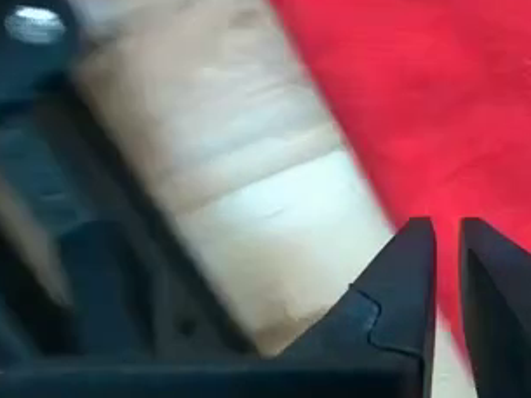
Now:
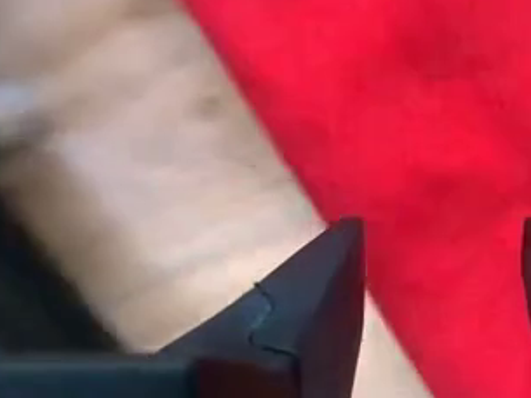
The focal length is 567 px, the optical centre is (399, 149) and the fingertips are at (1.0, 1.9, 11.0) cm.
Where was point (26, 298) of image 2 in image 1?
[98, 162]
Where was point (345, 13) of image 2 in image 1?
out of view
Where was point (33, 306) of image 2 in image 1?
[103, 170]
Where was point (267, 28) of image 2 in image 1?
out of view
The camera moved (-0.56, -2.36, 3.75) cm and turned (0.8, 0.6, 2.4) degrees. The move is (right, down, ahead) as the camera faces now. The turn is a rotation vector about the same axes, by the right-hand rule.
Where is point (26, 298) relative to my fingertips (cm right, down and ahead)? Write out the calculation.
Match in image 1: (98, 162)
Lens distortion: small
Corrected for the turn = (98, 162) rotated by (-0.8, -0.6, -2.4) degrees = (91, 183)
Shift in y = 183 - 298 = -115 px
Pixels from centre = 183 - 149 = 34 px
Depth = (focal length * move down - pixels from centre * move ahead) / shift = (567 * (-2.36) - 34 * 3.75) / (-115) = (-1338.12 - 127.5) / (-115) = -1465.62 / (-115) = 12.7 cm
Right of the camera = (x - centre x) * depth / focal length = (26 - 399) * 12.7 / 567 = -8.4 cm
Down from the camera = (y - centre y) * depth / focal length = (298 - 149) * 12.7 / 567 = 3.3 cm
Offset = (right, down, depth) - fingertips = (-8.4, 3.3, 12.7) - (1.0, 1.9, 11.0) = (-9.4, 1.4, 1.7) cm
Between the fingers? no
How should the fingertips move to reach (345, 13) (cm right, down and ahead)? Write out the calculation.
Match in image 1: out of view, so can't triangulate
Estimated depth ≈ 10.4 cm
Right of the camera = (x - centre x) * depth / focal length = (345 - 399) * 10.4 / 567 = -1.0 cm
Down from the camera = (y - centre y) * depth / focal length = (13 - 149) * 10.4 / 567 = -2.5 cm
Offset = (right, down, depth) - fingertips = (-1.0, -2.5, 10.4) - (1.0, 1.9, 11.0) = (-2.0, -4.4, -0.6) cm
Between the fingers? no
